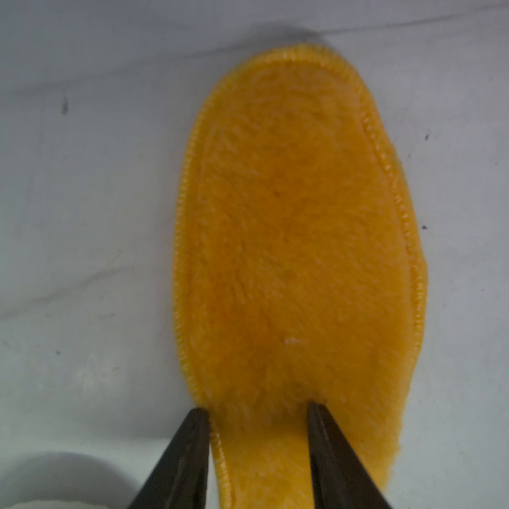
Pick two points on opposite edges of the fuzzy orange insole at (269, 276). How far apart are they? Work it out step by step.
True span: about 8.3 cm
Opposite edges: (174, 278), (425, 274)
Apparent span = sqrt((425 - 174)^2 + (278 - 274)^2) = 251 px
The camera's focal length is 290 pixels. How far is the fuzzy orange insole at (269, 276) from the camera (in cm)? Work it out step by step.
Distance from the camera = focal length * true span / apparent span = 290 * 8.3 / 251 = 9.6 cm
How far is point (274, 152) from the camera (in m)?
0.083
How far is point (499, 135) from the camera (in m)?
0.093
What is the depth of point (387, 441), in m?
0.105
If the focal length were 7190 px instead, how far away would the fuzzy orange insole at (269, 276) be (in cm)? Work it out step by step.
Distance from the camera = focal length * true span / apparent span = 7190 * 8.3 / 251 = 237.8 cm
